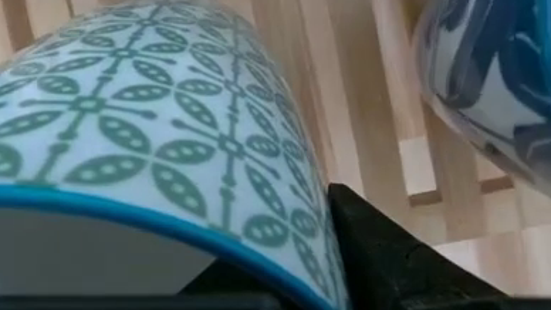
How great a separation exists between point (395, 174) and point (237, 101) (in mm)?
94

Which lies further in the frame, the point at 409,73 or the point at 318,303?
the point at 409,73

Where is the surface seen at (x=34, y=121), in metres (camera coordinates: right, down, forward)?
(-0.033, -0.005, 0.062)

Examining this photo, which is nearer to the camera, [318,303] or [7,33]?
[318,303]

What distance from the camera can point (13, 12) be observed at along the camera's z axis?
15.5cm

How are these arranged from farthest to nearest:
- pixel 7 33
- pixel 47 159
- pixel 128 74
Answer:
pixel 7 33
pixel 128 74
pixel 47 159

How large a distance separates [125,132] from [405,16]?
0.123m

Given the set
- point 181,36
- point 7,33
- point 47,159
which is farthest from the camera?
point 7,33

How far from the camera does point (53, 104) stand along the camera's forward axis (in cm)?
6.6

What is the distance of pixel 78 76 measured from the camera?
7.5cm

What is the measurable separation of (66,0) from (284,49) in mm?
77

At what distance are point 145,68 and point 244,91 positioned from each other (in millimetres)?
22

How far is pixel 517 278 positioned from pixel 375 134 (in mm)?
74

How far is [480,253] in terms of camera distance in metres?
0.169

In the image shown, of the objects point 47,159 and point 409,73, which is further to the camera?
point 409,73

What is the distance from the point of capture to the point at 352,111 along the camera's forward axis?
16.3 cm

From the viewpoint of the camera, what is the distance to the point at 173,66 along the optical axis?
0.087 m

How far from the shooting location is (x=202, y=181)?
0.208 ft

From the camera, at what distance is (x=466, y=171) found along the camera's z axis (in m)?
0.166

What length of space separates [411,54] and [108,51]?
110mm

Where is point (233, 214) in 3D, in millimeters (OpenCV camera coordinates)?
(-6, 8, 62)

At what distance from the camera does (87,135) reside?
6.1cm

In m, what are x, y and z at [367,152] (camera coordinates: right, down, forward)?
(0.033, -0.001, 0.165)
